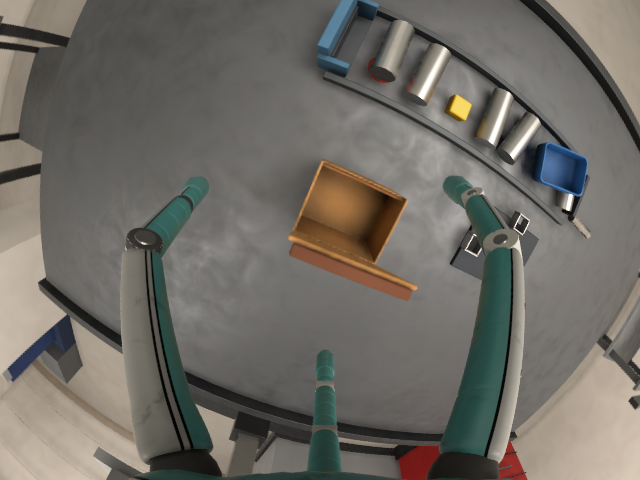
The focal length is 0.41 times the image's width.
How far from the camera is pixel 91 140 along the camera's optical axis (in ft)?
1.12

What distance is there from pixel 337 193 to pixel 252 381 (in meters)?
0.44

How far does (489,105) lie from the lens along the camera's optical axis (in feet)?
0.96

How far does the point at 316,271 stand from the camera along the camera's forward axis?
1.348ft

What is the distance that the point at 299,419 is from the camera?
0.53 metres

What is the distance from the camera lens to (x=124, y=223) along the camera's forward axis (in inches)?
15.54

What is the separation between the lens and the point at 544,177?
1.076ft

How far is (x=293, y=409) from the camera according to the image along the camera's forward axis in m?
0.54

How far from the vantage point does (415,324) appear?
1.449 feet

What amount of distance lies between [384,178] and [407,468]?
246.9cm

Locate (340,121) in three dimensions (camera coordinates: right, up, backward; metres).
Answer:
(0.028, 0.163, -0.335)

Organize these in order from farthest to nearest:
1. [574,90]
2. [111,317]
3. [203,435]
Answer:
[111,317] > [574,90] > [203,435]

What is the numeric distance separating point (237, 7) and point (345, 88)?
8.67 inches

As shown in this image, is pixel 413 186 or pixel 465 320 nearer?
pixel 413 186

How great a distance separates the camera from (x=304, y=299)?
42.9 centimetres

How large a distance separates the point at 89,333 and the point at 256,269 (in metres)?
2.34

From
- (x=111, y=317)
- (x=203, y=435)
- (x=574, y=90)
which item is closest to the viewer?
(x=203, y=435)

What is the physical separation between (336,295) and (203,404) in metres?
1.67

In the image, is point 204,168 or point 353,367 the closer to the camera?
point 204,168

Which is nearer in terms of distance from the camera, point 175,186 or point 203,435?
point 203,435

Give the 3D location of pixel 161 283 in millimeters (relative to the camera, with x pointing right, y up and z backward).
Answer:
(-48, -13, -69)

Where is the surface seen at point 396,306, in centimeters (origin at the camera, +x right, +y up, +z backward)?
(13.2, -11.4, -42.9)

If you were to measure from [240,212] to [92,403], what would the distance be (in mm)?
4065
